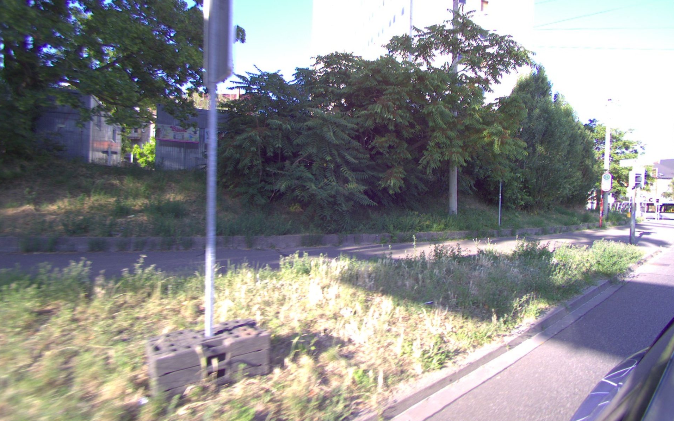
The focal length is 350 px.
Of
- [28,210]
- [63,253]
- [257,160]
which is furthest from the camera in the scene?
[257,160]

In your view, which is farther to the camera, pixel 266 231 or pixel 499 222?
pixel 499 222

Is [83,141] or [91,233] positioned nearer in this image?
[91,233]

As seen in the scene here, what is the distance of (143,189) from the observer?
10.7 meters

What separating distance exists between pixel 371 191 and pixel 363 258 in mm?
6673

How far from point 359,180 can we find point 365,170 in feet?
2.48

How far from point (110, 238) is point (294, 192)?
4674 mm

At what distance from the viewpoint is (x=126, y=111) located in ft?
26.2

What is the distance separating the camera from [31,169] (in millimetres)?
10004

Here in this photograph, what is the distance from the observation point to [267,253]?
8.45m

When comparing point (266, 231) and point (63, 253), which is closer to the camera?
point (63, 253)

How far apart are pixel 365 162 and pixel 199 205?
554cm

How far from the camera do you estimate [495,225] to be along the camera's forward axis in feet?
46.9

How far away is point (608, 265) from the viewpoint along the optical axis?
7396 mm

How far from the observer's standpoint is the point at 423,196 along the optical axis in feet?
52.6

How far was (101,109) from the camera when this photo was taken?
825 cm

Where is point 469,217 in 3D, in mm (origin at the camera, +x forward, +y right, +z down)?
(14655, 5502, 263)

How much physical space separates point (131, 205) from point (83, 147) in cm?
542

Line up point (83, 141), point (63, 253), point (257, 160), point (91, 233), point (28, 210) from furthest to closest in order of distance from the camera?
point (83, 141) → point (257, 160) → point (28, 210) → point (91, 233) → point (63, 253)

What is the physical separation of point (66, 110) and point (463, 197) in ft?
58.7

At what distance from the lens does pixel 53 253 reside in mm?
7209

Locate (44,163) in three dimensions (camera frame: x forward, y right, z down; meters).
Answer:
(10.47, -8.87, -1.36)

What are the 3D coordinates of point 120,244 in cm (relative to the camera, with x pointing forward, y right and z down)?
(790, -493, 74)
